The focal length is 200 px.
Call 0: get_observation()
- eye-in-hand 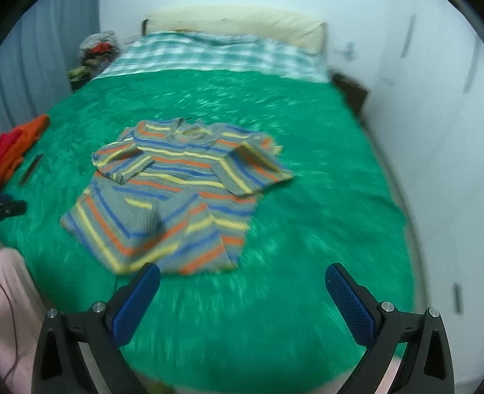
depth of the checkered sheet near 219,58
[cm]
112 cm
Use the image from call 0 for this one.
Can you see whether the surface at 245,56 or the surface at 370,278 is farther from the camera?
The surface at 245,56
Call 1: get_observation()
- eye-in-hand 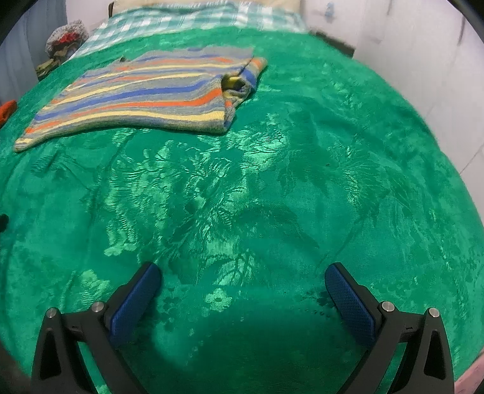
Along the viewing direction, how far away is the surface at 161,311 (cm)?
8 cm
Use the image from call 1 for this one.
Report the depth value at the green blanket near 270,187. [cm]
12 cm
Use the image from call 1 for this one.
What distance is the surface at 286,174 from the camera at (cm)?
13 cm
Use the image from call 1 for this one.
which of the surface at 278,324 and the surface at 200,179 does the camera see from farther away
The surface at 200,179
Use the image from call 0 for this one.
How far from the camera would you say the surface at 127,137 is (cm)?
43 cm
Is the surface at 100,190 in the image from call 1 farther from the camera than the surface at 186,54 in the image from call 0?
Nope
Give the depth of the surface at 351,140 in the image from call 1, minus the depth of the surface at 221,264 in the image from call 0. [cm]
-9 cm
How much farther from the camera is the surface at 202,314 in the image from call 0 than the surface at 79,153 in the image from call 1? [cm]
8 cm
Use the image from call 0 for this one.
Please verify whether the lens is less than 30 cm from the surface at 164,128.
Nope
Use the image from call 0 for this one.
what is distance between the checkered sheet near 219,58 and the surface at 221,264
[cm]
139 cm
